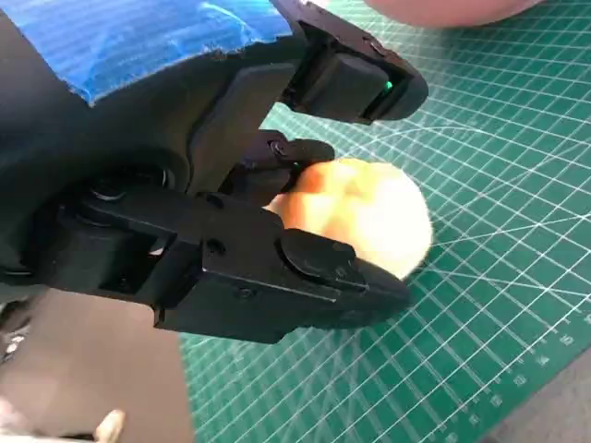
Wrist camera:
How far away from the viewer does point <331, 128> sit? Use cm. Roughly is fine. roughly 27 centimeters
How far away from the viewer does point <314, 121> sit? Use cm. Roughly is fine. roughly 29 centimeters
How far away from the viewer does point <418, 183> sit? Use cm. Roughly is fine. roughly 18 centimeters
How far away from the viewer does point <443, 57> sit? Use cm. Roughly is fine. roughly 23 centimeters
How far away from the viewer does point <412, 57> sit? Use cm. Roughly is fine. roughly 25 centimeters
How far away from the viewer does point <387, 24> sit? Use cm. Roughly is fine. roughly 31 centimeters
